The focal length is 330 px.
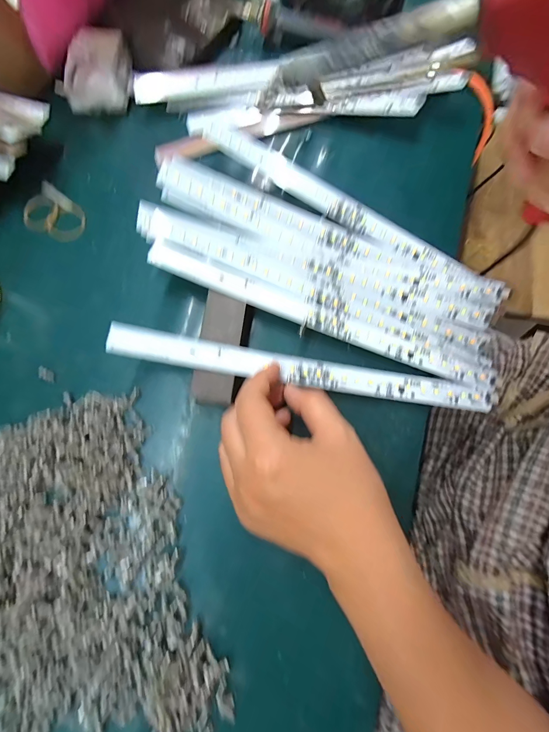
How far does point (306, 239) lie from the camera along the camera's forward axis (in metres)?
0.269

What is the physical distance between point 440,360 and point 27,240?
1.213ft

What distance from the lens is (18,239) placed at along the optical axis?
297 millimetres

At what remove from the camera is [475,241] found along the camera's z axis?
0.531 metres

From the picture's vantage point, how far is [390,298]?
26.0 cm

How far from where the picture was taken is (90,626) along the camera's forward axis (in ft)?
0.699

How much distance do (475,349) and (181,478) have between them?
0.811 ft

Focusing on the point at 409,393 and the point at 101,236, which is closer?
the point at 409,393

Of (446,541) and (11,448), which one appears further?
(446,541)

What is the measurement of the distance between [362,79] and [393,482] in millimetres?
362

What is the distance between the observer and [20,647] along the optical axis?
0.212 meters

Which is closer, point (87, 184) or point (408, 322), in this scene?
point (408, 322)

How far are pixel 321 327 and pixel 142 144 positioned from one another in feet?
0.850

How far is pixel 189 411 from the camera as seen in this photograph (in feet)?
0.838

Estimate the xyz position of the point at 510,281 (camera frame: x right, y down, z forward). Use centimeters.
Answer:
(35.8, -12.9, 50.1)

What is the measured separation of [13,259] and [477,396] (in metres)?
0.405

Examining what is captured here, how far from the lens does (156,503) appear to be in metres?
0.236

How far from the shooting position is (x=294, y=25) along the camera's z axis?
332 mm

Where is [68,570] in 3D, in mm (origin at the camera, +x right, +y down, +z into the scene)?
(-138, 136, 220)

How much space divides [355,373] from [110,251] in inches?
9.40

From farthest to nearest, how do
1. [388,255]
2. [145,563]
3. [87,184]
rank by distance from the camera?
1. [87,184]
2. [388,255]
3. [145,563]

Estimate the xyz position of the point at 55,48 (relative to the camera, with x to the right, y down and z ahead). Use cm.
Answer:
(-21.1, -30.7, 31.8)

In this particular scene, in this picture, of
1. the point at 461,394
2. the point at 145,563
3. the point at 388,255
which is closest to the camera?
the point at 145,563
